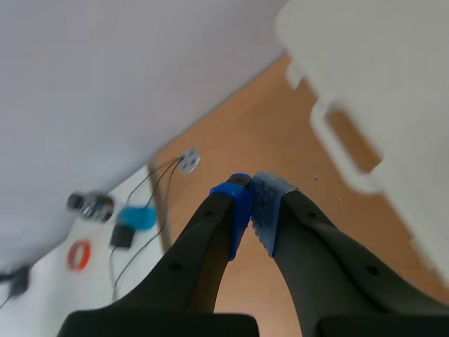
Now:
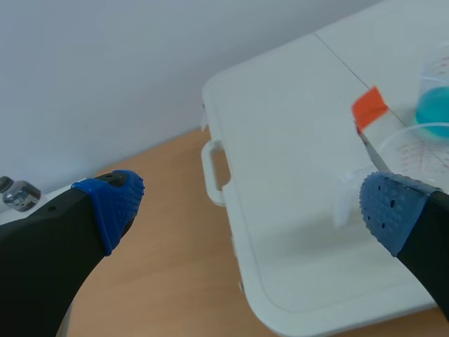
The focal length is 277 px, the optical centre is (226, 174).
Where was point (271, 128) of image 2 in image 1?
[417, 64]
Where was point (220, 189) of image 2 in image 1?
[367, 172]
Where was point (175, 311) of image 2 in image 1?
hidden
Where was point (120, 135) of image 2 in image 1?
[169, 110]
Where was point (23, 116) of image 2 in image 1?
[65, 120]
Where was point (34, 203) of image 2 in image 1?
[111, 210]
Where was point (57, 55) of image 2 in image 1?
[77, 37]
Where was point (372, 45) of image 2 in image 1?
out of view
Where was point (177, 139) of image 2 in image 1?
[232, 96]
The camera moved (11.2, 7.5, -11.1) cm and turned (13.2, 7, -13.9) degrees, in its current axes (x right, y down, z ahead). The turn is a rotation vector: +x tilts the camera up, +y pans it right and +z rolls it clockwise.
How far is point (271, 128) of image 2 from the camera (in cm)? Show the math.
Same point in image 1: (417, 64)
Lens distortion: small
Without the rotation = (417, 64) rotated by (-13.2, -7, 13.9) degrees = (375, 176)
Parallax in x = 375 - 271 = 104 px
Pixels from centre = 375 - 226 = 149 px
Depth = (focal length * move right - pixels from centre * move ahead) / parallax = (277 * 11.2 - 149 * (-11.1)) / 104 = (3102.4 - (-1653.9)) / 104 = 4756.3 / 104 = 45.7 cm
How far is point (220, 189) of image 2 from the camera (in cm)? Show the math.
Same point in image 1: (367, 172)
Lens distortion: small
Without the rotation = (367, 172) rotated by (-13.2, -7, 13.9) degrees = (320, 265)
Parallax in x = 320 - 220 = 100 px
Pixels from centre = 320 - 226 = 94 px
Depth = (focal length * move right - pixels from centre * move ahead) / parallax = (277 * 11.2 - 94 * (-11.1)) / 100 = (3102.4 - (-1043.4)) / 100 = 4145.8 / 100 = 41.5 cm
